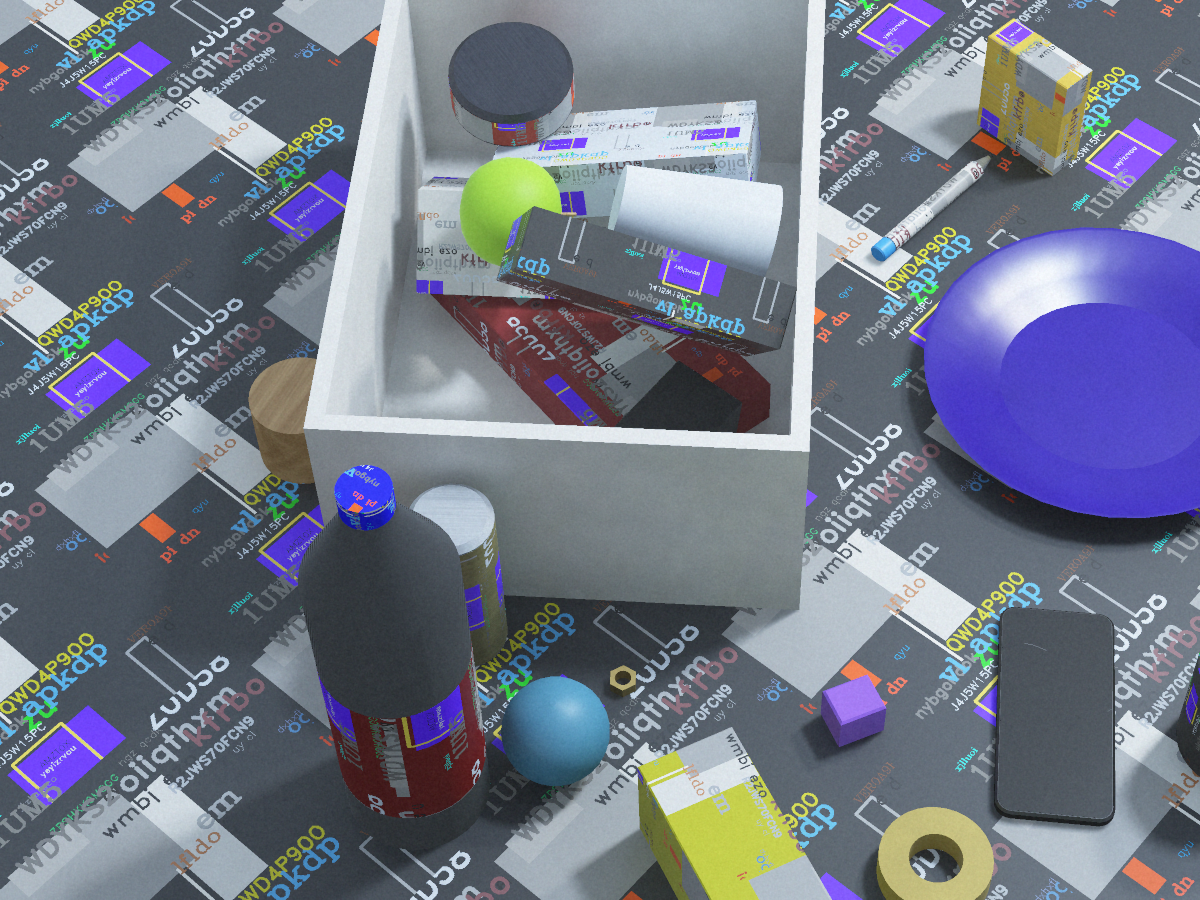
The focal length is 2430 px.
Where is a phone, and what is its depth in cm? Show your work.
Location: (1055, 717)
Edges: (996, 714), (1114, 718)
Apparent span = sqrt((1114 - 996)**2 + (718 - 714)**2) = 118 px
Real span ~ 7.2 cm
Depth = focal length * real span / apparent span = 2430 * 7.2 / 118 = 148.3 cm
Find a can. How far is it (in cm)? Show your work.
Location: (511, 84)
Edges: (508, 22), (514, 146)
Apparent span = sqrt((514 - 508)**2 + (146 - 22)**2) = 124 px
Real span ~ 8.8 cm
Depth = focal length * real span / apparent span = 2430 * 8.8 / 124 = 172.5 cm
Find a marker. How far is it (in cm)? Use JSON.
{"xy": [929, 209], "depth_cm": 174.8}
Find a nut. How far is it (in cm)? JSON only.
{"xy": [623, 674], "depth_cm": 153.2}
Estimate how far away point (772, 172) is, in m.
1.787
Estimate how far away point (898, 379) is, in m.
1.672
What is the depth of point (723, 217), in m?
1.546
